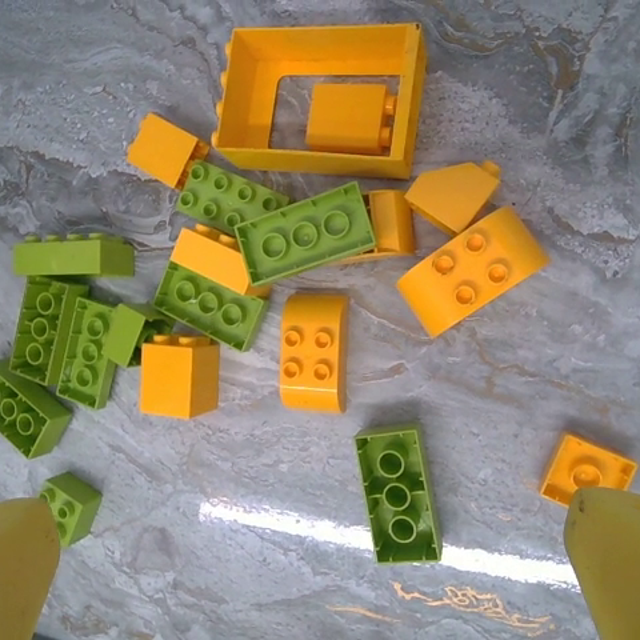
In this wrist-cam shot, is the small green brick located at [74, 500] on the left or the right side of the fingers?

left

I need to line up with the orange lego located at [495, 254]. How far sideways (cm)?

8.0 cm right

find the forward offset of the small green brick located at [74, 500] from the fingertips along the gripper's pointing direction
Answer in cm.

16.9 cm

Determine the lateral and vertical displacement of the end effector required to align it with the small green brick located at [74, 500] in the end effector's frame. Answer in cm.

14.1 cm left, then 16.1 cm down

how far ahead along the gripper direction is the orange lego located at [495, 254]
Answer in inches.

5.6 in

